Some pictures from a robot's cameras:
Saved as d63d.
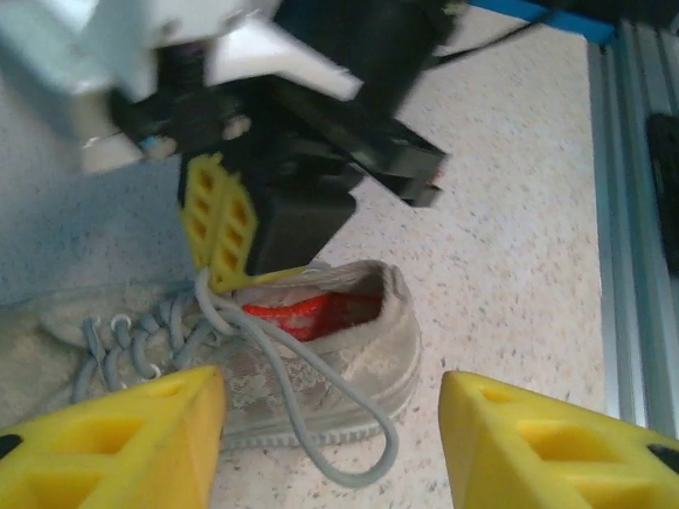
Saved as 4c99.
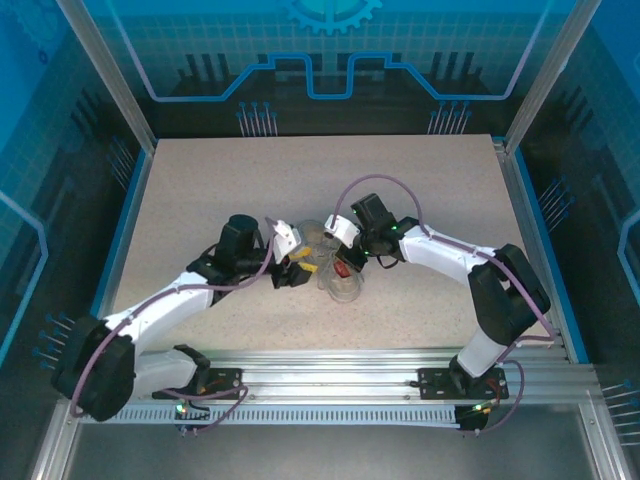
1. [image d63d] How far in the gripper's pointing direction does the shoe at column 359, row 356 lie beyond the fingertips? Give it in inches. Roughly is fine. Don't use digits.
three inches
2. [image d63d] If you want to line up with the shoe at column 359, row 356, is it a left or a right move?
right
